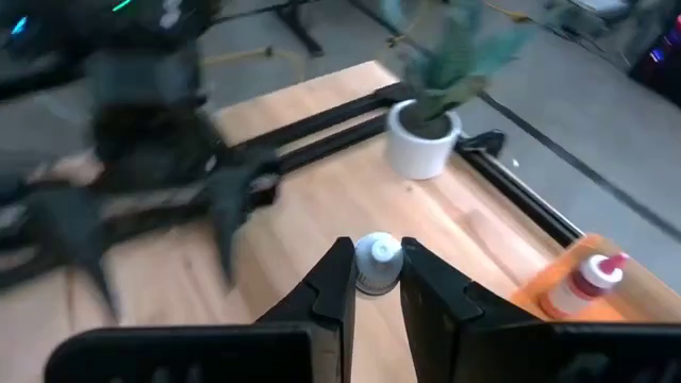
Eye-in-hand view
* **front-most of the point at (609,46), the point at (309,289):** point at (309,289)
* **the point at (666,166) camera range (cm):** 168
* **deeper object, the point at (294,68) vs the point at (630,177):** point at (294,68)
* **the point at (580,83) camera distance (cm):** 211
